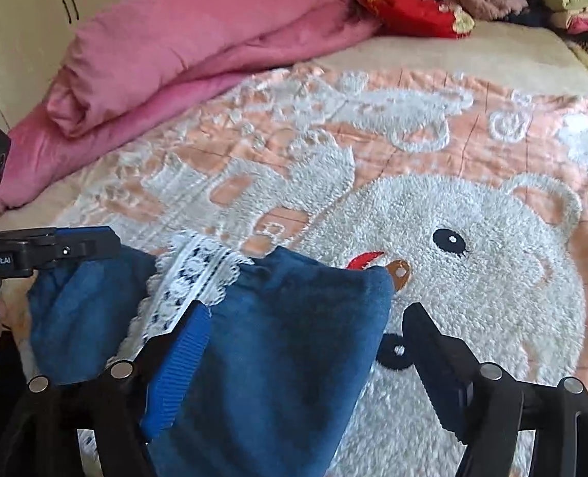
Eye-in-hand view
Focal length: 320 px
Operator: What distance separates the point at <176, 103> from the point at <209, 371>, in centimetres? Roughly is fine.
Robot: 62
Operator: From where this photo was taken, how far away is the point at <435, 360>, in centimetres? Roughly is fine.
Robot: 8
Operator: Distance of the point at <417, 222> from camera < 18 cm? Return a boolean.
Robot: False
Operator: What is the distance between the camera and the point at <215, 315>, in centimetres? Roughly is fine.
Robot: 21
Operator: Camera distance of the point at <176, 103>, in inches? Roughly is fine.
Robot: 25
